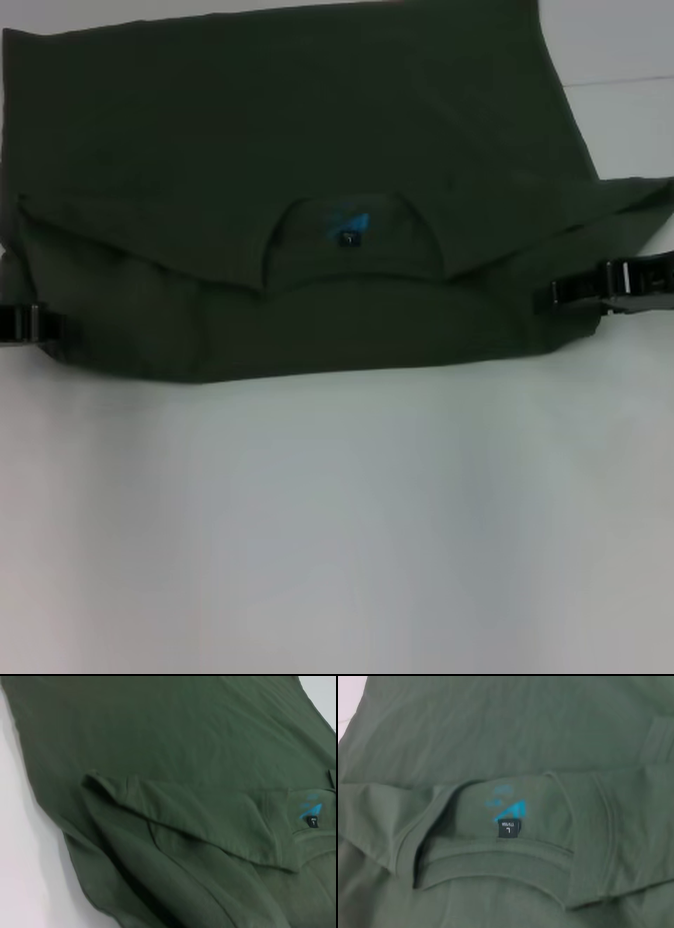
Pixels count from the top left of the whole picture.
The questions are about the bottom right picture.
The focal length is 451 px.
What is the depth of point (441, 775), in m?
0.399
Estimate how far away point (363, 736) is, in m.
0.498
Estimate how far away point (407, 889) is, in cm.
35.4
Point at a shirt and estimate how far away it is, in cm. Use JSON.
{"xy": [578, 704], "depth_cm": 34.6}
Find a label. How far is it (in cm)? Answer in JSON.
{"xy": [510, 828], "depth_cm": 32.4}
